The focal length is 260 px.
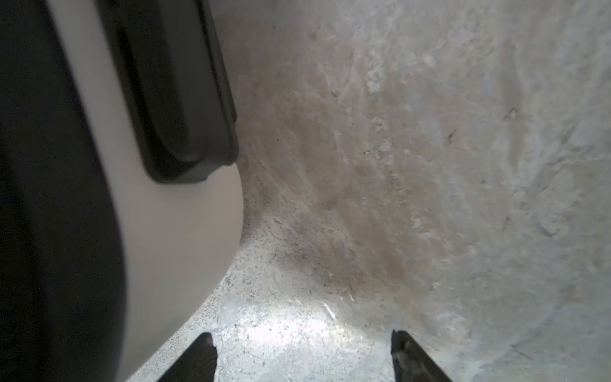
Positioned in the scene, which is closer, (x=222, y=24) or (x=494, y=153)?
(x=494, y=153)

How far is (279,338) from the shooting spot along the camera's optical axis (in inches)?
5.16

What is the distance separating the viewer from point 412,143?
11.4 cm

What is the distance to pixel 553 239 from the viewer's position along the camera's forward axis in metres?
0.104

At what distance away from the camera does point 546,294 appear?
105 millimetres

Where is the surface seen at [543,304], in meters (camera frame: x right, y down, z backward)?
(0.096, 0.043, -0.106)

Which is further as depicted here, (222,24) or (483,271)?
(222,24)

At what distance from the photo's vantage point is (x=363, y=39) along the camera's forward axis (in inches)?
4.59

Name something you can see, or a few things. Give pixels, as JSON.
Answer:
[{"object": "white shell", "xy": [167, 230]}]

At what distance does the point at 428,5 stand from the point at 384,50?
2.3 centimetres

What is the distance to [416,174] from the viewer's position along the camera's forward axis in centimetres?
11.4

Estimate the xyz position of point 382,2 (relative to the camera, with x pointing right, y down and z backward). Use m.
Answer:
(0.033, -0.076, -0.114)

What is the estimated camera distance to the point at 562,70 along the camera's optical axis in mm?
101

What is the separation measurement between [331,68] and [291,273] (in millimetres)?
94

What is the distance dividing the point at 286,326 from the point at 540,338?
4.29 inches

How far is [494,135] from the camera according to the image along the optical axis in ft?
0.351

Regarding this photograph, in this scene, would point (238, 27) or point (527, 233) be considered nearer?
point (527, 233)

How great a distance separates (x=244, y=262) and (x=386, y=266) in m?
0.071
